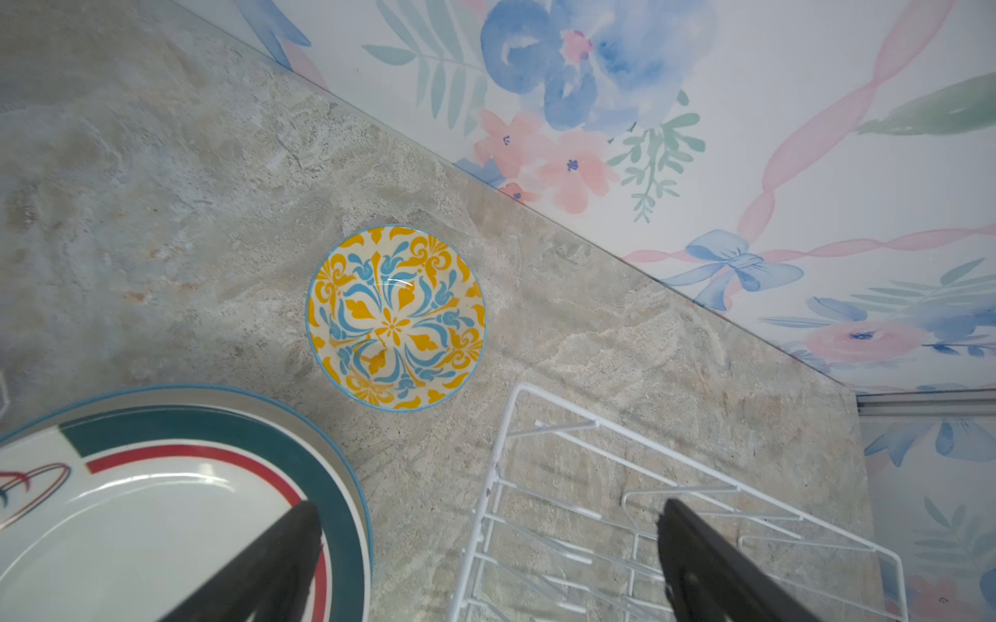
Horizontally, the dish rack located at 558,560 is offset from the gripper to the right.
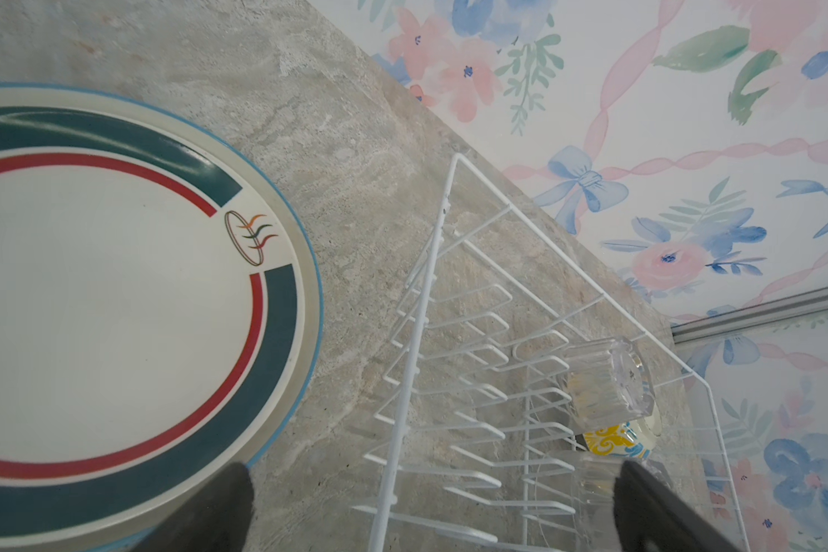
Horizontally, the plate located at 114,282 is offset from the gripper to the left.
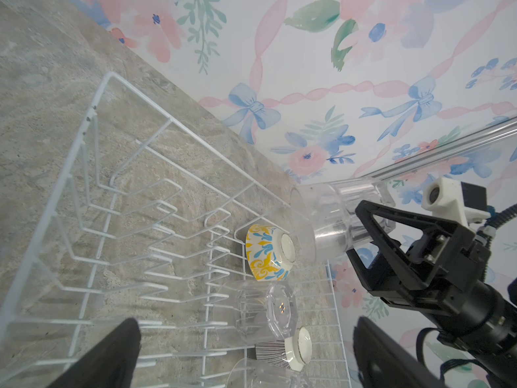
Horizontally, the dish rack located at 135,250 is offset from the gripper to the left.
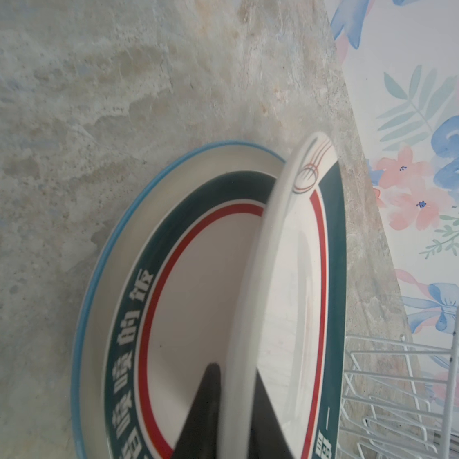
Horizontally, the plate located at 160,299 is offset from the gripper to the left.
